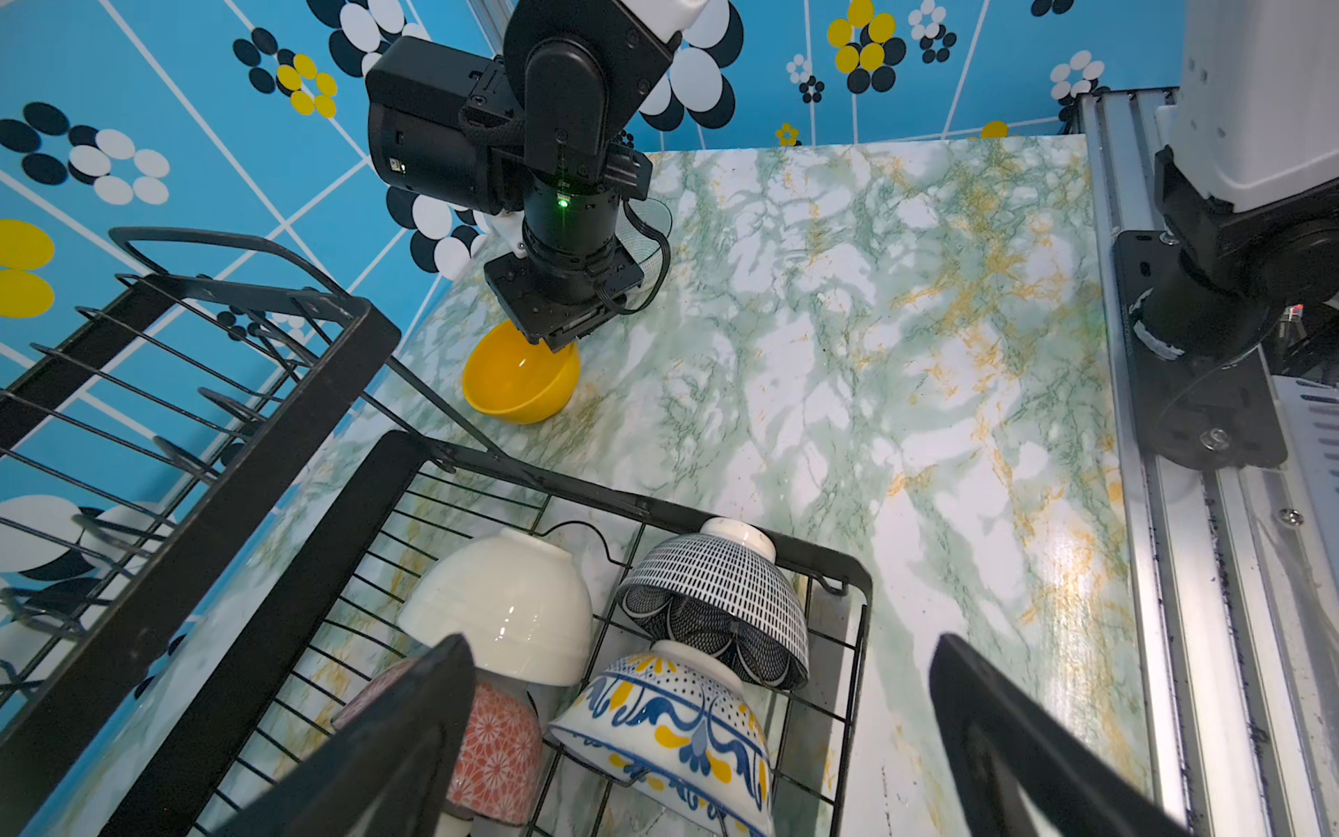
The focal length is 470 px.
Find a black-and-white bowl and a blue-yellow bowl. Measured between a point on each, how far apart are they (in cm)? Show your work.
Black-and-white bowl: at (716, 594), depth ≈ 22.3 cm
Blue-yellow bowl: at (681, 723), depth ≈ 20.0 cm
Offset in the image plane ≈ 4.5 cm
Depth offset = 22.3 − 20.0 = 2.3 cm
Straight-line distance = √(offset in the image plane² + depth offset²) = √(4.5² + 2.3²) = 5.1 cm
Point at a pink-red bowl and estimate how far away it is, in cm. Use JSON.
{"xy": [500, 755], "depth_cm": 23.7}
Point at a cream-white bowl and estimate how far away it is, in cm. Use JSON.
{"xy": [507, 608], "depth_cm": 25.2}
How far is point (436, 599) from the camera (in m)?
0.25
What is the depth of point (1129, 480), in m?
0.31
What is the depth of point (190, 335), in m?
0.44
